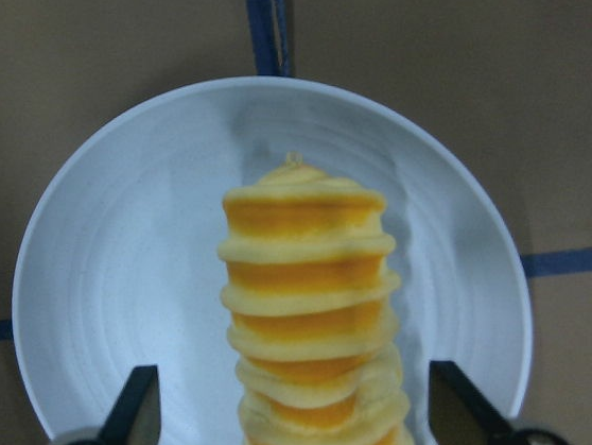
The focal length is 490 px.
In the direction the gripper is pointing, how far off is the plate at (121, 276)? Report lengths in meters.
0.063 m.
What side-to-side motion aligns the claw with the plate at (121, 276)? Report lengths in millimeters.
Left by 72 mm.
